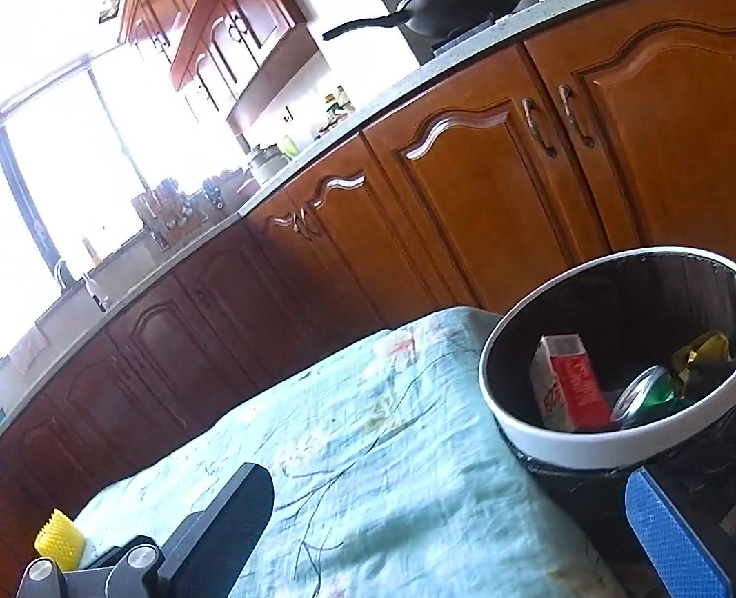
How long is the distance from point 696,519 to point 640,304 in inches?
11.65

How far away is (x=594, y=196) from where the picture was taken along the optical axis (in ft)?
2.07

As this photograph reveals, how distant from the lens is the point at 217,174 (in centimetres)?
204.4

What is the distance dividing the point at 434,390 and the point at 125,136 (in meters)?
2.43

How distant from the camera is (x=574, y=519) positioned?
0.604 ft

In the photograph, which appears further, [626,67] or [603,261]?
[626,67]

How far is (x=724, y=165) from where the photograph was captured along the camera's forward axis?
1.412ft

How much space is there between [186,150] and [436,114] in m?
1.86

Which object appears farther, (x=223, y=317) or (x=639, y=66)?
(x=223, y=317)

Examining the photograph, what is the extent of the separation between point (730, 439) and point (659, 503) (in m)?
0.14

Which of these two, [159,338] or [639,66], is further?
[159,338]

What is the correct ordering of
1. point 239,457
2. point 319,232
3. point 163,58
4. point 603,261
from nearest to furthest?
point 603,261, point 239,457, point 319,232, point 163,58

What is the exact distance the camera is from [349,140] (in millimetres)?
981

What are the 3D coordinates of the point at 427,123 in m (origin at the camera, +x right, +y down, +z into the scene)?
(0.106, -0.353, 0.795)

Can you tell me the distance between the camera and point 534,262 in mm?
816

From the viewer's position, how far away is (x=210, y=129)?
6.718ft

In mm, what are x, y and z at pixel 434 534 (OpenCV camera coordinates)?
(33, 129, 206)

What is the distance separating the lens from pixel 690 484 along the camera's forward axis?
0.16 meters

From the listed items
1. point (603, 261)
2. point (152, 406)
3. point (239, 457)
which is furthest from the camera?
point (152, 406)

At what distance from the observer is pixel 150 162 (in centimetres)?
206.1

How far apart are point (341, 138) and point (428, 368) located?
792 mm

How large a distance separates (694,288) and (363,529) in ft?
0.99

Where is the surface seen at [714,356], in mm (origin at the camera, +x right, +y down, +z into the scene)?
(241, 35, 224)
